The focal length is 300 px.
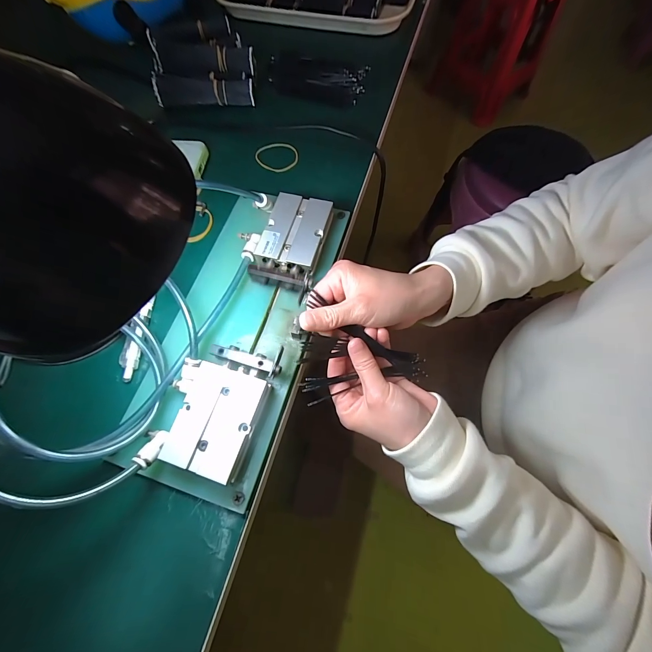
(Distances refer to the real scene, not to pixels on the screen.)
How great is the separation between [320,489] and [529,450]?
0.793 meters

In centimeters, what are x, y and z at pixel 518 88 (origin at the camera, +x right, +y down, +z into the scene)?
(87.4, -108.2, 135.6)

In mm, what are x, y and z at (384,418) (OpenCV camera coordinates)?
(45, 72, 231)

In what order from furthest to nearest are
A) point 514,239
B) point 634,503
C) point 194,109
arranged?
point 194,109 > point 514,239 > point 634,503

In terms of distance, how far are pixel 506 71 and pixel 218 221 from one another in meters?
1.582

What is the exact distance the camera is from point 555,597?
0.690 feet

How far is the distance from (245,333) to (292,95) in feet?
1.080

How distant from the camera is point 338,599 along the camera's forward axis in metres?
0.823

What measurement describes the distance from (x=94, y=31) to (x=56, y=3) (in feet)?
0.131

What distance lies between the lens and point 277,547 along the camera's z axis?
0.814m

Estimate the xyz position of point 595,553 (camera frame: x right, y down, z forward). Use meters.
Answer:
(0.197, 0.166, 0.218)

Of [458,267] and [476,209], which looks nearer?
[458,267]

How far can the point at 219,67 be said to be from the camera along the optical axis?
0.373m

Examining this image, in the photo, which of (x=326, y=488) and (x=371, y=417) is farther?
(x=326, y=488)

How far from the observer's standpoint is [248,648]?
0.701m

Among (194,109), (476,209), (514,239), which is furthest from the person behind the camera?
(476,209)

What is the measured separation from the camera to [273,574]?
0.788m

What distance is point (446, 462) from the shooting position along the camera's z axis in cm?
22.1

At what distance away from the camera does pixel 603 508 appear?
20.2 centimetres

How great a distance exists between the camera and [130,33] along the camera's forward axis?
430 millimetres

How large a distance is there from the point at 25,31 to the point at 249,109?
0.990ft

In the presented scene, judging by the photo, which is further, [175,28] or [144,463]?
[175,28]

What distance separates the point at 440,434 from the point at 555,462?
11.9 centimetres
